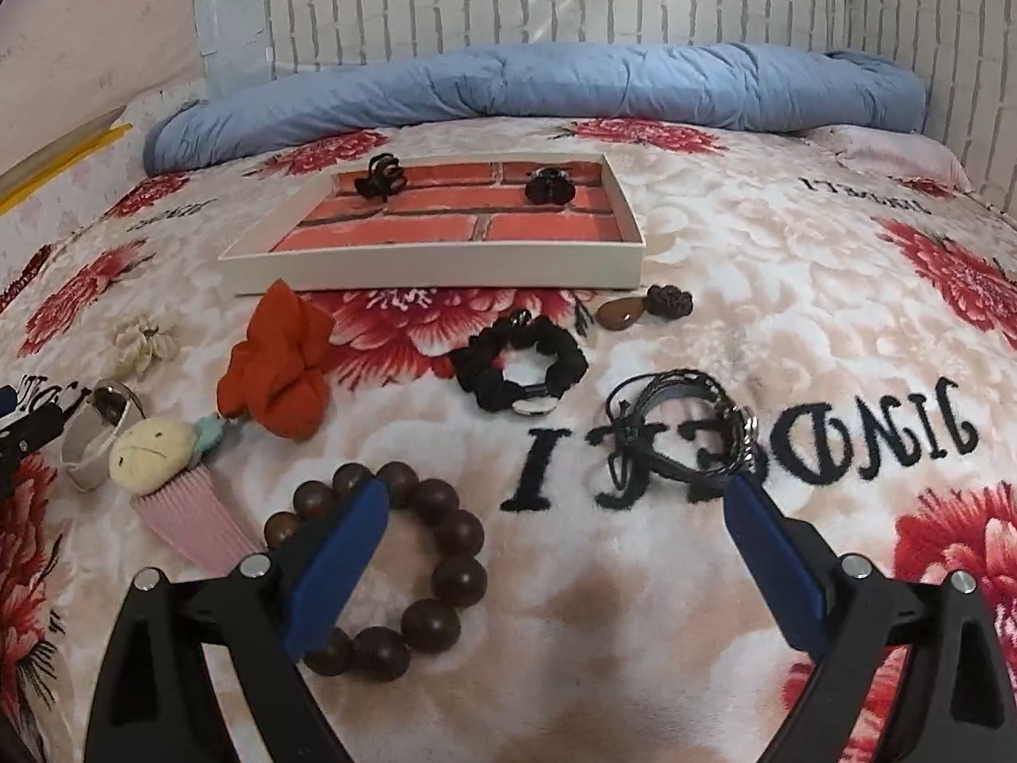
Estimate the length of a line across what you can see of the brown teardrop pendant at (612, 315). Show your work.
Physical size ~ 3.3 cm
Endpoints: (595, 319), (645, 310)
Size in pixels = sqrt((645 - 595)**2 + (319 - 310)**2) = 51 px
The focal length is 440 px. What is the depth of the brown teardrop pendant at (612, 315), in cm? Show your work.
Depth = focal length * physical size / size in pixels = 440 * 3.3 / 51 = 28.5 cm
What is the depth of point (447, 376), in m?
0.23
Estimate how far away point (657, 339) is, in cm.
25.7
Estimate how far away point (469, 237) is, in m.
0.35
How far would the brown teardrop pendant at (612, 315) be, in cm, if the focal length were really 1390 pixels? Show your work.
Depth = focal length * physical size / size in pixels = 1390 * 3.3 / 51 = 89.9 cm
